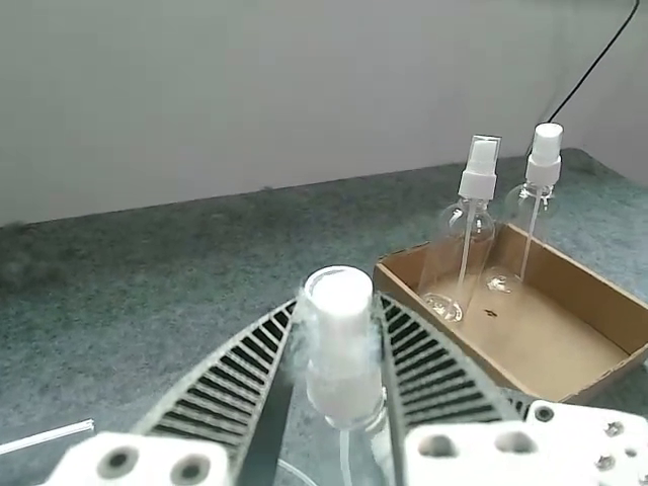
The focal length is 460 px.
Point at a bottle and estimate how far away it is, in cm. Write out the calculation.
Location: (456, 258)
Opposite edges: (441, 217), (493, 236)
Apparent size = √((493 − 441)² + (236 − 217)²) = 55 px
Real size ≈ 4.0 cm
Distance = focal length × real size / apparent size = 460 × 4.0 / 55 = 33.5 cm
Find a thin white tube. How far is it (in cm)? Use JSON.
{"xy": [345, 466], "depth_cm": 25.8}
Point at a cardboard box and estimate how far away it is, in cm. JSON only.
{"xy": [572, 333], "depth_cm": 36.3}
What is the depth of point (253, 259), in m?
0.40
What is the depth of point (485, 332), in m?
0.35
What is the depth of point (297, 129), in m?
0.49
